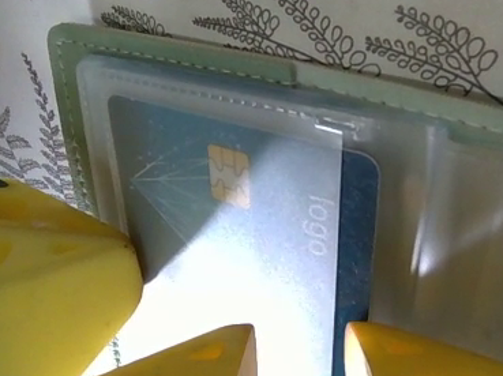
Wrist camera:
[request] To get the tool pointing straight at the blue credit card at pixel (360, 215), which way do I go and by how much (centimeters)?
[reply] right: 0.8 centimeters / up: 2.9 centimeters
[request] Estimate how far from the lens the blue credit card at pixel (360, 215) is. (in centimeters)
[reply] 7.9 centimeters
